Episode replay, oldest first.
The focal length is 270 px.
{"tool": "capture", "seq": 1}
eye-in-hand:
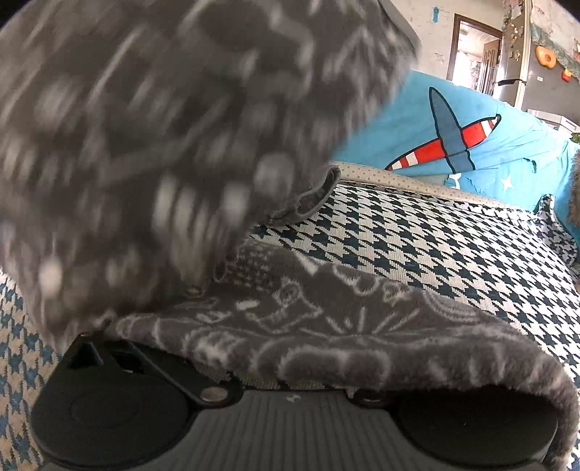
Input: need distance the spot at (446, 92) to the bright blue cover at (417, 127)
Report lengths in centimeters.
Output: 7.8 centimetres
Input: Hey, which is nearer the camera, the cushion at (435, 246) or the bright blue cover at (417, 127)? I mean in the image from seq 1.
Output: the cushion
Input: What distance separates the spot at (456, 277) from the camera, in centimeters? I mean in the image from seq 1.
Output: 18.5 centimetres
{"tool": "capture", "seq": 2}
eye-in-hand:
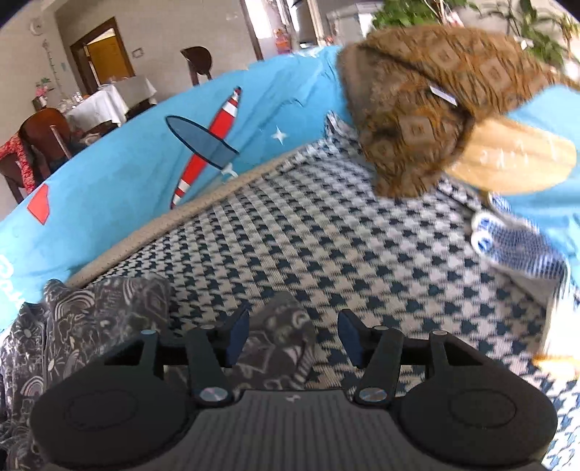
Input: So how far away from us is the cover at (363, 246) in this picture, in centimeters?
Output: 25.8 centimetres
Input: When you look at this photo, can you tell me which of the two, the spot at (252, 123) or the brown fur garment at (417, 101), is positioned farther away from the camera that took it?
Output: the spot at (252, 123)
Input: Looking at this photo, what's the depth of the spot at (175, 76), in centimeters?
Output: 288.5 centimetres
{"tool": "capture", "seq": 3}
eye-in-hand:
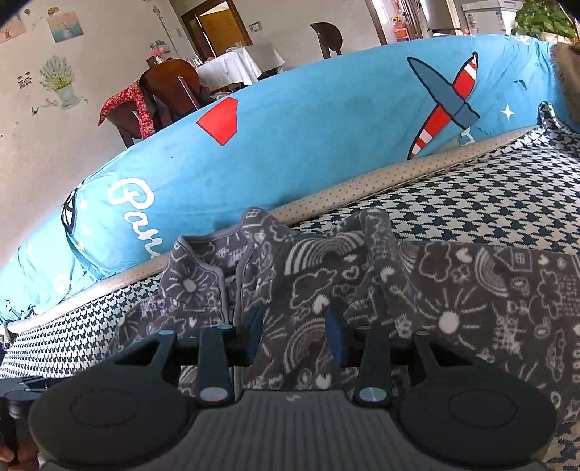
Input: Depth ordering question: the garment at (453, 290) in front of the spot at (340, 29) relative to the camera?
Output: yes
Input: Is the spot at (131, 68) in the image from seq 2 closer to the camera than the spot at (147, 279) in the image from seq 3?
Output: no
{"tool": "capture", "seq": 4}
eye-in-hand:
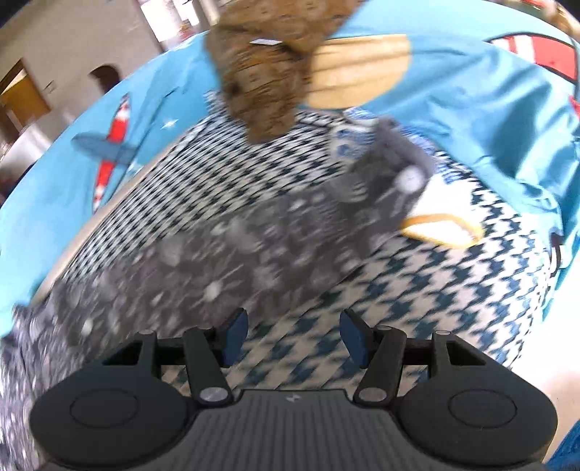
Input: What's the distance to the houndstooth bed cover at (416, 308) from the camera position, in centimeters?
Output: 16.2 centimetres
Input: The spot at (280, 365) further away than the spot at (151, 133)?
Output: no
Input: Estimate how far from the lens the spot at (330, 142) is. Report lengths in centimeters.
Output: 27.5 centimetres
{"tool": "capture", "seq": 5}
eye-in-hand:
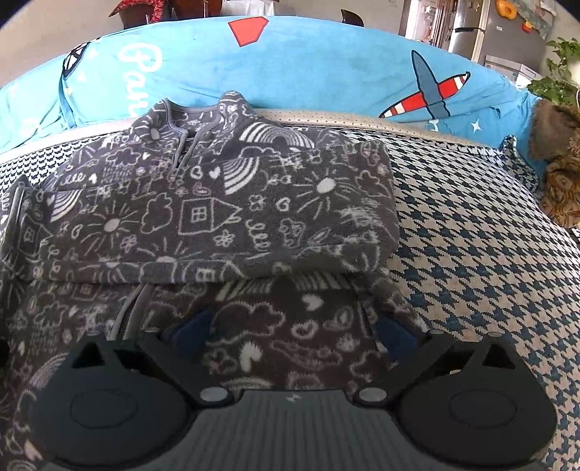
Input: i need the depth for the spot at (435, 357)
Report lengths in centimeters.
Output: 6.8 centimetres
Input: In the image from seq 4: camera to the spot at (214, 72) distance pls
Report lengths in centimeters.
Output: 40.1 centimetres
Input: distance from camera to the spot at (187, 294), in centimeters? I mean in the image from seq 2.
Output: 27.2 centimetres
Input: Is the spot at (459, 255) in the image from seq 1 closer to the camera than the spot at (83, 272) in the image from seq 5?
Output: no
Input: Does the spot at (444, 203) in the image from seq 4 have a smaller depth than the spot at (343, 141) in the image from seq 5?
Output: yes
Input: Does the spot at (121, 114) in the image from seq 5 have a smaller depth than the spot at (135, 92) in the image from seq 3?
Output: yes
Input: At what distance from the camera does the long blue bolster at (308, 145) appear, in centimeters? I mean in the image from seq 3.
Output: 31.4 centimetres
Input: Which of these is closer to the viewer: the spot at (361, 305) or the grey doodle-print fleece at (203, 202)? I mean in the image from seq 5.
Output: the spot at (361, 305)
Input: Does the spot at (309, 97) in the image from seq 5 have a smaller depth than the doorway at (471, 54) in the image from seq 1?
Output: yes
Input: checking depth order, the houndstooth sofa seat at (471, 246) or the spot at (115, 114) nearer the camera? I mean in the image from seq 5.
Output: the houndstooth sofa seat at (471, 246)
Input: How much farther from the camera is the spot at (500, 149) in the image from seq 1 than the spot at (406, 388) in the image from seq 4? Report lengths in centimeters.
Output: 15.2 centimetres
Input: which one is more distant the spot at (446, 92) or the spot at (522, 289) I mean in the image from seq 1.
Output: the spot at (446, 92)
